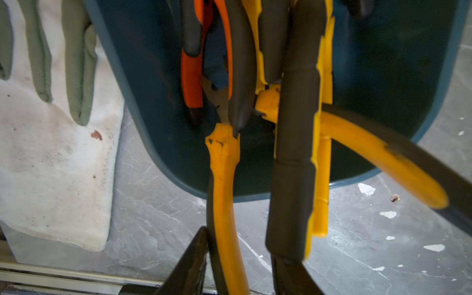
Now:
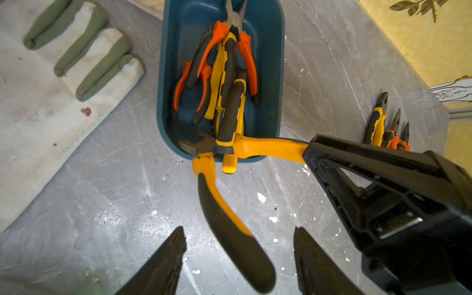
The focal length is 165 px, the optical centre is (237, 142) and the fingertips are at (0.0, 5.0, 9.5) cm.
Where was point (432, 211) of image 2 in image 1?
out of view
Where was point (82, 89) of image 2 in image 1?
[74, 112]
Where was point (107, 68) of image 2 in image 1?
[80, 68]
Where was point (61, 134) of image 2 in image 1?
[93, 165]
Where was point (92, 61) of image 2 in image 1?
[60, 66]
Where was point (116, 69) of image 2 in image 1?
[91, 63]
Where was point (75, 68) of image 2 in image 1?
[53, 84]
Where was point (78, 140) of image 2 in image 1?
[108, 169]
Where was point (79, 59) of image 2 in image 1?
[50, 68]
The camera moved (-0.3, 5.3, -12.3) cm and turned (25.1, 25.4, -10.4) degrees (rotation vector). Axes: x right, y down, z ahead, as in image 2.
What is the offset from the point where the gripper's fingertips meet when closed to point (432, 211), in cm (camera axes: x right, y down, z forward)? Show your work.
Match in image 1: out of view, so can't triangulate
Depth by eye ≈ 7.7 cm
Right of the camera ≈ 9.1 cm
Down from the camera ≈ 3.0 cm
From the fingertips = (right, down, depth) - fingertips = (9.1, 3.0, 7.7) - (0.0, 5.0, 9.5) = (9.1, -2.0, -1.8) cm
Between the fingers? no
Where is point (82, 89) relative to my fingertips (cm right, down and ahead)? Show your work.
Match in image 1: (74, 112)
Lens distortion: small
Without the rotation = (74, 112) rotated by (-25.1, -25.4, 10.4) degrees = (-178, 125)
Disparity in x = -178 - 82 = -260 px
Pixels from centre = -178 - 237 = -415 px
Depth = (focal length × move right - pixels from centre × move ahead) / disparity = (165 × (-0.3) - (-415) × (-12.3)) / (-260) = (-49.5 - 5104.5) / (-260) = -5154 / (-260) = 19.8 cm
Right of the camera ≈ -18.7 cm
Down from the camera ≈ -6.0 cm
From the fingertips = (right, down, depth) - fingertips = (-18.7, -6.0, 19.8) - (0.0, 5.0, 9.5) = (-18.7, -11.0, 10.3) cm
Between the fingers? no
